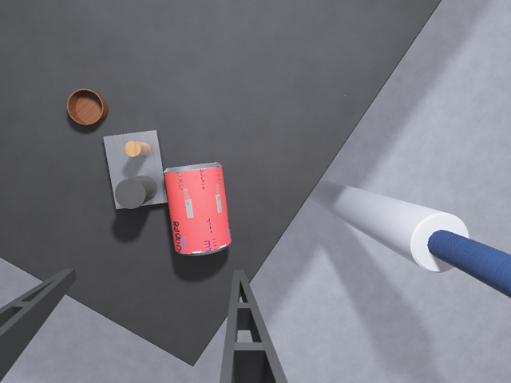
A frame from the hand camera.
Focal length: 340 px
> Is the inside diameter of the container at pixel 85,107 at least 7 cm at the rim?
no
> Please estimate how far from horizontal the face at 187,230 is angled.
around 22 degrees
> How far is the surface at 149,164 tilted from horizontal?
around 0 degrees
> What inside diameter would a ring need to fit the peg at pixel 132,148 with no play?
around 2 cm
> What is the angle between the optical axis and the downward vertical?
around 8 degrees
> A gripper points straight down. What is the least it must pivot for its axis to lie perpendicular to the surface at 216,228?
around 37 degrees
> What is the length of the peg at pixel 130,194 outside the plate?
around 6 cm
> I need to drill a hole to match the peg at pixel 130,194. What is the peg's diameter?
around 3 cm
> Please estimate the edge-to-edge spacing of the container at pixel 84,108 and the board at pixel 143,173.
around 2 cm
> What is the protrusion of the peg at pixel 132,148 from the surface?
around 5 cm
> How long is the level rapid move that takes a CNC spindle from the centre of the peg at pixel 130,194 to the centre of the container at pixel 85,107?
around 13 cm
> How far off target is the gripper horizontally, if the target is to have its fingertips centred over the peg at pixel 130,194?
around 8 cm
